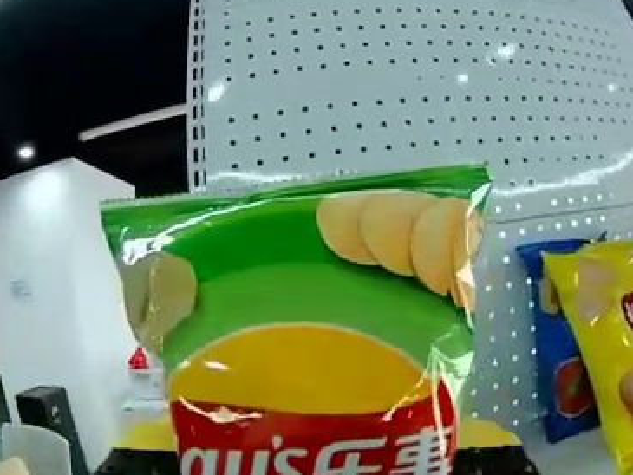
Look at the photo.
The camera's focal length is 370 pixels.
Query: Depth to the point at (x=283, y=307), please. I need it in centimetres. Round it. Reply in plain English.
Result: The estimated depth of the point at (x=283, y=307) from the camera is 7 cm.
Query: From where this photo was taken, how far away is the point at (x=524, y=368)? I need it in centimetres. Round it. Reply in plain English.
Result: The depth of the point at (x=524, y=368) is 31 cm.
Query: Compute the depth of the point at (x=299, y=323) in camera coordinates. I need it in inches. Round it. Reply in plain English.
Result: The distance between the lens and the point at (x=299, y=323) is 3 in.
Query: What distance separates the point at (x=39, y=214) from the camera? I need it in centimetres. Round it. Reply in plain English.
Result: Relative to the camera, the point at (x=39, y=214) sits at a depth of 218 cm.
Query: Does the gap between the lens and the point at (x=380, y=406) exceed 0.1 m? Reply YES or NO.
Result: NO
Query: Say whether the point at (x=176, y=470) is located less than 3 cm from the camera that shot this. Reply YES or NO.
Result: NO
